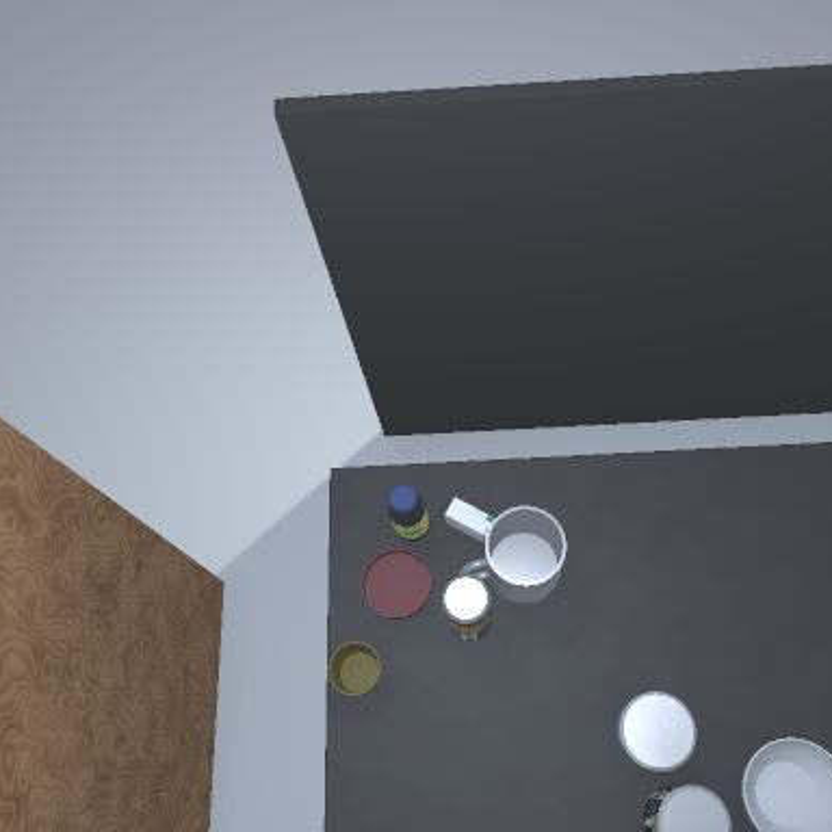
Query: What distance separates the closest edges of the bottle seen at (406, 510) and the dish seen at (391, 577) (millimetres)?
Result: ~15 millimetres
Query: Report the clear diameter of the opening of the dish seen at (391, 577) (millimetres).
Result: ~82 millimetres
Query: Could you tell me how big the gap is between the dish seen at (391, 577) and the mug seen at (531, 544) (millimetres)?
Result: ~44 millimetres
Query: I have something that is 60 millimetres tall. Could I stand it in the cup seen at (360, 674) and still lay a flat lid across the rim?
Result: no
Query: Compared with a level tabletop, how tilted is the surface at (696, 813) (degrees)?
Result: ~0°
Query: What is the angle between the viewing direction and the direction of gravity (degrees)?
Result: ~23°
